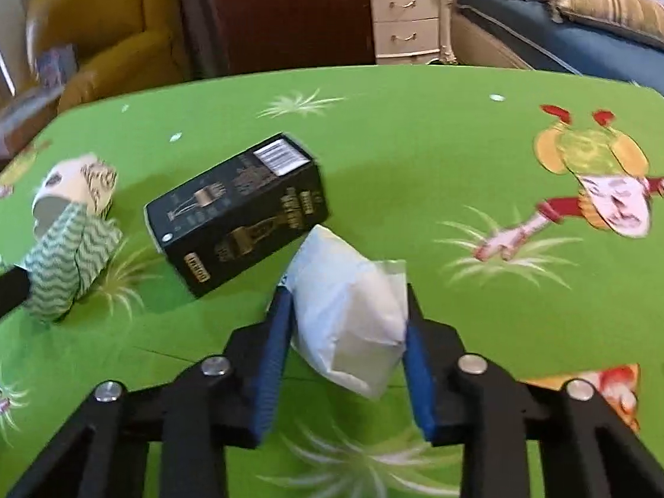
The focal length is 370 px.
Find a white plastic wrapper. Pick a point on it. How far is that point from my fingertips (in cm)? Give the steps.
Where the fingertips would meet: pixel (348, 308), depth ≈ 12.9 cm
White plastic wrapper: pixel (350, 300), depth ≈ 10.0 cm
Ahead = object depth − fingertip depth = 10.0 − 12.9 = -2.9 cm
Right of the fingertips ≈ 0.0 cm
Down from the fingertips ≈ -1.1 cm
Distance = √(ahead² + right² + down²) = √((-2.9)² + 0.0² + (-1.1)²) = 3.1 cm
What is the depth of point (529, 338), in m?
0.13
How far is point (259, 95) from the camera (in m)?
0.32
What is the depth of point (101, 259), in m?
0.17
